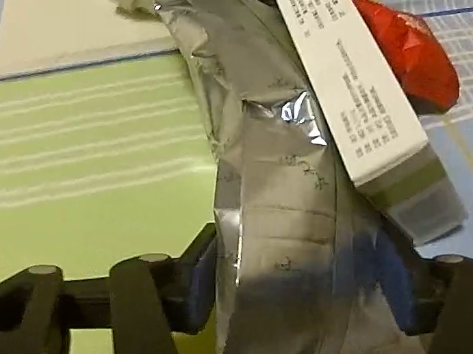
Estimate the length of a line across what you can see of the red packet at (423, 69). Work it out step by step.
Actual size ≈ 5.7 cm
Edges: (388, 6), (447, 110)
Apparent size = √((447 − 388)² + (110 − 6)²) = 120 px
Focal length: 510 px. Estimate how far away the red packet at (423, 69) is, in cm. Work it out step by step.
Distance = focal length × actual size / apparent size = 510 × 5.7 / 120 = 24.2 cm
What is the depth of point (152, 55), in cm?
24.4
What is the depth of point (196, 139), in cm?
21.5
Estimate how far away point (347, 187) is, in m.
0.142
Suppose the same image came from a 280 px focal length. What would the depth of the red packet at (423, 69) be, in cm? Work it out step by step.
Distance = focal length × actual size / apparent size = 280 × 5.7 / 120 = 13.3 cm
